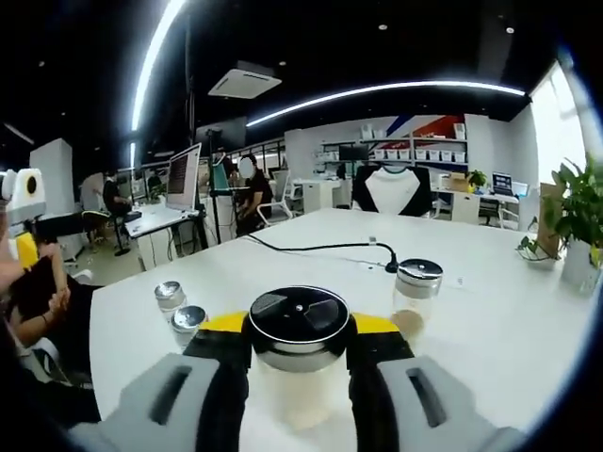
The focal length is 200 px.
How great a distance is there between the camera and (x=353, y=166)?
3.66 metres

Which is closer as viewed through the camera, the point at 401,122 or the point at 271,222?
the point at 271,222

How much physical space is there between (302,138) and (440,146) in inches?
155.75

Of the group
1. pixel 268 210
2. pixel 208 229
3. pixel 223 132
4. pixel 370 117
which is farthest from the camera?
pixel 370 117

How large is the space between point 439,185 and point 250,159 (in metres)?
2.55

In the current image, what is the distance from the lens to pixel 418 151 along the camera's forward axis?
3.88 meters

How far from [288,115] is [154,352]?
6512mm

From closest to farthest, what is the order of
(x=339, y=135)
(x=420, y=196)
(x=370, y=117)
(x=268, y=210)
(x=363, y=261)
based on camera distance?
1. (x=363, y=261)
2. (x=420, y=196)
3. (x=268, y=210)
4. (x=370, y=117)
5. (x=339, y=135)

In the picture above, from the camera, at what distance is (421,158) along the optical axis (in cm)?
386.0

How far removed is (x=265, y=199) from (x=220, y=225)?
0.55 metres

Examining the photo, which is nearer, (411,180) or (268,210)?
(411,180)

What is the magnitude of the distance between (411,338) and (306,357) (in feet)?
0.60

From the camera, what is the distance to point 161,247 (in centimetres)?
165.5

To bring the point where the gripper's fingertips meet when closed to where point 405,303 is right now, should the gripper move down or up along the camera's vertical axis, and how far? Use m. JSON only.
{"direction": "down", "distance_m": 0.028}

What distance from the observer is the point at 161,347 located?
0.20 metres

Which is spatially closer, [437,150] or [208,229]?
[208,229]

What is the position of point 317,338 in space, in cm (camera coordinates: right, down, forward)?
(0.8, 5.0, 7.7)

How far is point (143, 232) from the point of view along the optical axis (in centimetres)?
46.3

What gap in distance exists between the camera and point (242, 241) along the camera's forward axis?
0.67 m

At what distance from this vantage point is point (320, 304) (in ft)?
0.34

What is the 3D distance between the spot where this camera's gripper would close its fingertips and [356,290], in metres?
0.26

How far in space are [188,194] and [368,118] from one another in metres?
5.53

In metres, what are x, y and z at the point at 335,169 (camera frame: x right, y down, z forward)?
(1.098, -1.665, 5.664)

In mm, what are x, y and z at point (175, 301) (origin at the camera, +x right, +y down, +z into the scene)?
(-166, 104, 215)

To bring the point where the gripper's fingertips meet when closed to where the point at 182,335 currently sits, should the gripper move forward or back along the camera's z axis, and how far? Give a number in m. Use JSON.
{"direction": "forward", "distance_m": 0.027}

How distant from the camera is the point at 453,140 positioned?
3.19 metres

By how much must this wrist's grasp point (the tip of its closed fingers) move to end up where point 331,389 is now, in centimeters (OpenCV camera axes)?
(2.5, 12.9, 3.5)
